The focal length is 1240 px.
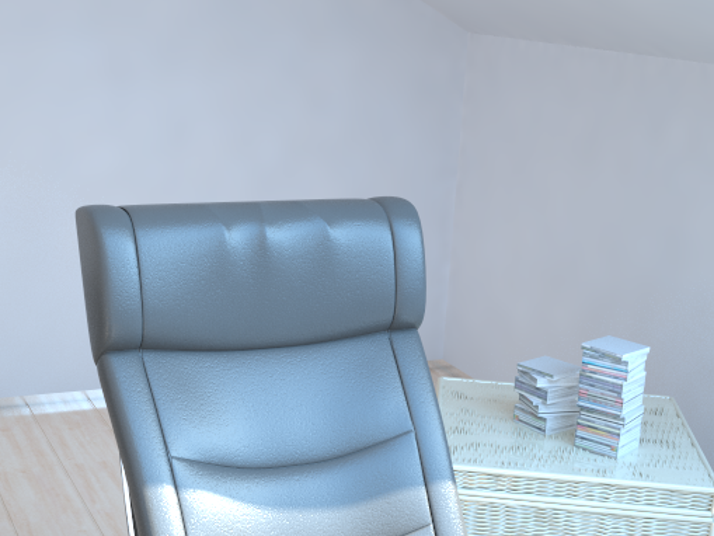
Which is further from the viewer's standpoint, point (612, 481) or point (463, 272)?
point (463, 272)

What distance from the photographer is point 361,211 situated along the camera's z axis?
8.85 feet

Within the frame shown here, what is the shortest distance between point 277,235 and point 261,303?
0.48 feet

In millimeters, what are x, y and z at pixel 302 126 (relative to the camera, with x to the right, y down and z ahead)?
(-226, -579, 5134)

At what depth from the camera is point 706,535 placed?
127 inches

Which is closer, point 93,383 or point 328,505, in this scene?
point 328,505

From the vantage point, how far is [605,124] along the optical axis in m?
4.53

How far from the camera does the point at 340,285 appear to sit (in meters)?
2.65

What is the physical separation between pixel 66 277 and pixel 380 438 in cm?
258

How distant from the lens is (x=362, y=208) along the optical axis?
2.70m

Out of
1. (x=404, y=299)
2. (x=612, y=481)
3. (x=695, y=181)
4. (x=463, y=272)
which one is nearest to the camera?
(x=404, y=299)

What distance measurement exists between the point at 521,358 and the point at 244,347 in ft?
8.78

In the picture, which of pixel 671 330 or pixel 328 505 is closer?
pixel 328 505

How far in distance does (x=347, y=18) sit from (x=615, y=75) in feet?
3.93

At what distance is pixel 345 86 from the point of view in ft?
17.0

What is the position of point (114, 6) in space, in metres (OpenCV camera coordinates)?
(-0.92, -0.99, 4.69)

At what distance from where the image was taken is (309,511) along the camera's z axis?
2.48m

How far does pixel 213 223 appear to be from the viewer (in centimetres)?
253

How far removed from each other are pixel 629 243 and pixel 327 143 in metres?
1.40

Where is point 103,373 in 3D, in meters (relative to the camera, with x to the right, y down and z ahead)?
(-0.51, 0.21, 2.45)

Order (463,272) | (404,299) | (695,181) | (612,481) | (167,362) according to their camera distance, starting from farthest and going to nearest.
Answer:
(463,272) > (695,181) > (612,481) > (404,299) > (167,362)

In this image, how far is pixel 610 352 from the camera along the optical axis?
330 cm

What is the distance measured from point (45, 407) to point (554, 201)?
2.16m
